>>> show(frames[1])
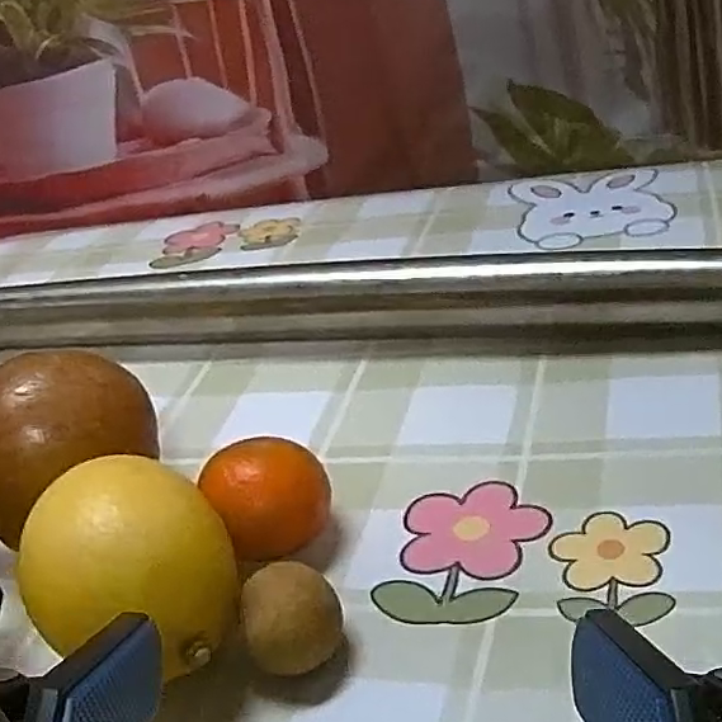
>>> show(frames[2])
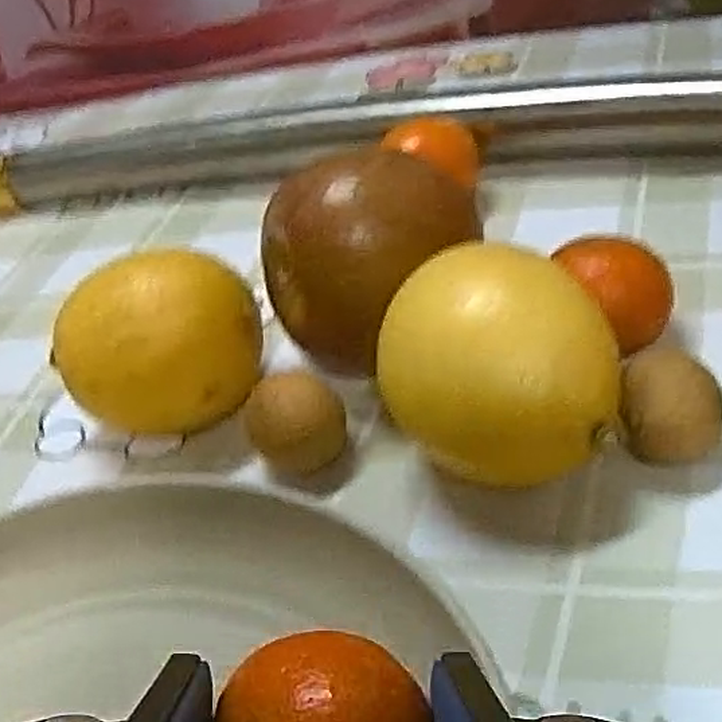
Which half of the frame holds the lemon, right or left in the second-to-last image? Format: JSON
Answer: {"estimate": "left"}
